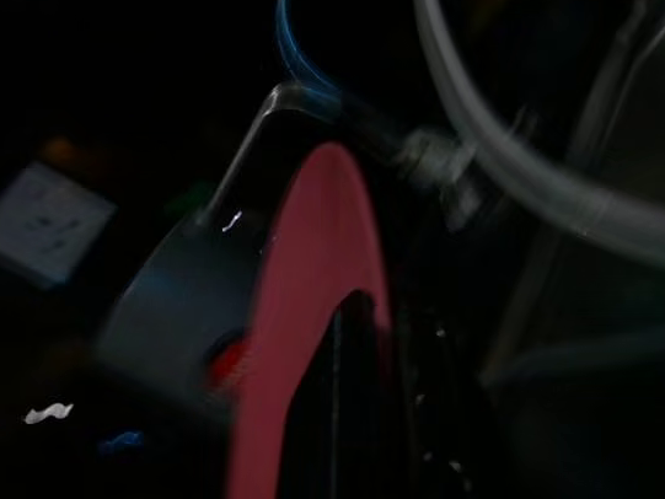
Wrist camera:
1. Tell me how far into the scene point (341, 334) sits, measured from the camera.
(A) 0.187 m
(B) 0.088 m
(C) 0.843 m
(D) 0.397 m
(B) 0.088 m
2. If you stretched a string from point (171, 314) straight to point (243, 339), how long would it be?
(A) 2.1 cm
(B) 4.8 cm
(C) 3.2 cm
(B) 4.8 cm
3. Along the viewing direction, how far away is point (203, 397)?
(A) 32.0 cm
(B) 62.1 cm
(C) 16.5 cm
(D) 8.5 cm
(A) 32.0 cm
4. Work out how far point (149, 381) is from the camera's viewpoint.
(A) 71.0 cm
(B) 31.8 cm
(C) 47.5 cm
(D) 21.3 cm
(B) 31.8 cm
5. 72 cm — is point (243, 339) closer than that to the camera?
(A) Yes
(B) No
(A) Yes
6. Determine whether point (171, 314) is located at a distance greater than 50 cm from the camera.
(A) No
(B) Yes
(A) No
